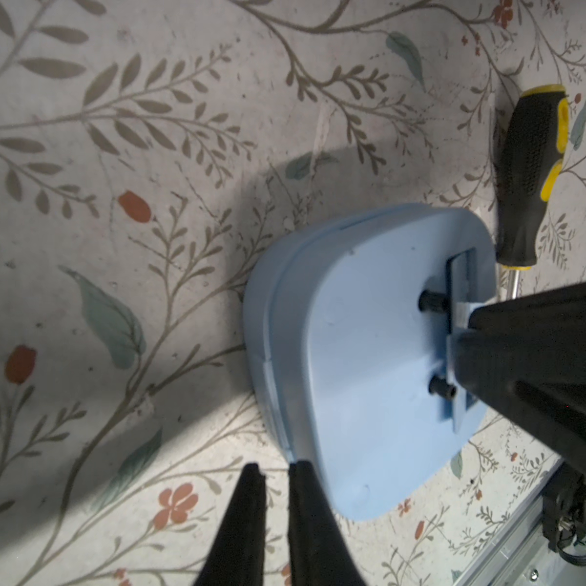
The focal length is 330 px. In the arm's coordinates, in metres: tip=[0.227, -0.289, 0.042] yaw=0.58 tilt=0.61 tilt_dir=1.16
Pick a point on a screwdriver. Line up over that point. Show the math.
Screwdriver: at (538, 127)
Going straight down, the gripper lands at: (233, 432)
Gap right in the picture ≈ 0.146 m
Gap up in the picture ≈ 0.113 m
Picture right, in the arm's axes = (cos(yaw), sin(yaw)) = (cos(0.58), sin(0.58)) = (0.836, 0.548)
Picture up, in the arm's axes = (-sin(yaw), cos(yaw)) = (-0.548, 0.836)
Move = gap right * picture right + gap up * picture up = 0.146 * (0.836, 0.548) + 0.113 * (-0.548, 0.836) = (0.060, 0.174) m
Target = tip + move = (0.227, -0.289) + (0.060, 0.174) = (0.287, -0.115) m
Length of the move = sqrt(0.060^2 + 0.174^2) = 0.184 m
Already lined up (within 0.02 m)? 0.184 >= 0.02, so no
